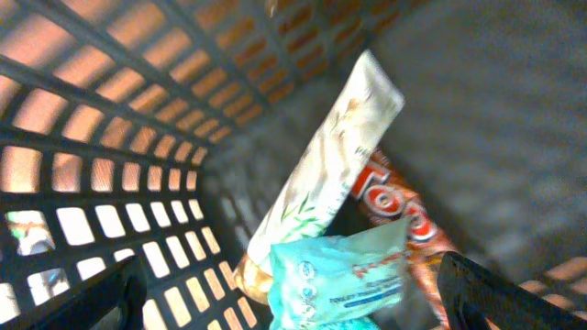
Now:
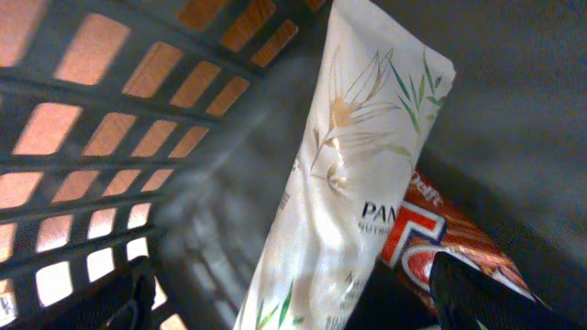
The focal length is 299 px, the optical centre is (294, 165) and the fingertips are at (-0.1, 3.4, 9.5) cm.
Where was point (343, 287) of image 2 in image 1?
[339, 190]
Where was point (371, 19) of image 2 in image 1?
[373, 67]
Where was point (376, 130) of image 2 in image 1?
[367, 115]
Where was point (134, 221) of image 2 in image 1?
[195, 159]
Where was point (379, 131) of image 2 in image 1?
[368, 116]
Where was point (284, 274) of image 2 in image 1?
[303, 189]
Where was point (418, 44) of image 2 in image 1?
[390, 82]
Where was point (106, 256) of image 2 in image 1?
[175, 174]
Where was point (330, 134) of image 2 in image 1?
[345, 114]
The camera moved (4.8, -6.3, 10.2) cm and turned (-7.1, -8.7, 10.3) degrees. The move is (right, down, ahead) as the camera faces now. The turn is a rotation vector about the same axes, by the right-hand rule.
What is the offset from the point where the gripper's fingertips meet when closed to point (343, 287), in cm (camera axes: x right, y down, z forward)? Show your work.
Match in image 1: (339, 190)
Lens distortion: small
With the camera's turn undone = (339, 190) rotated by (7.1, 8.7, -10.3) degrees = (387, 140)
Parallax in y = 140 − 287 = -147 px
Pixels from centre = 140 − 165 = -25 px
Depth = (focal length × move down − pixels from centre × move ahead) ÷ parallax = (299 × (-6.3) − (-25) × 10.2) ÷ (-147) = (-1883.7 − (-255)) ÷ (-147) = -1628.7 ÷ (-147) = 11.1 cm
Right of the camera = (x − centre x) × depth ÷ focal length = (343 − 294) × 11.1 ÷ 299 = 1.8 cm
Down from the camera = (y − centre y) × depth ÷ focal length = (287 − 165) × 11.1 ÷ 299 = 4.5 cm
Offset = (right, down, depth) − fingertips = (1.8, 4.5, 11.1) − (-0.1, 3.4, 9.5) = (1.9, 1.1, 1.6) cm
Would the fingertips close on that exact spot? maybe
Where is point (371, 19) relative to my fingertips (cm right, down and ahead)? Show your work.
Match in image 1: (373, 67)
Lens distortion: small
With the camera's turn undone = (373, 67) rotated by (7.1, 8.7, -10.3) degrees = (405, -1)
Parallax in x = 405 − 371 = 34 px
Pixels from centre = 405 − 294 = 111 px
Depth = (focal length × move right − pixels from centre × move ahead) ÷ parallax = (299 × 4.8 − 111 × 10.2) ÷ 34 = (1435.2 − 1132.2) ÷ 34 = 303 ÷ 34 = 8.9 cm
Right of the camera = (x − centre x) × depth ÷ focal length = (371 − 294) × 8.9 ÷ 299 = 2.3 cm
Down from the camera = (y − centre y) × depth ÷ focal length = (19 − 165) × 8.9 ÷ 299 = -4.3 cm
Offset = (right, down, depth) − fingertips = (2.3, -4.3, 8.9) − (-0.1, 3.4, 9.5) = (2.4, -7.7, -0.6) cm
Would the fingertips close on that exact spot? no
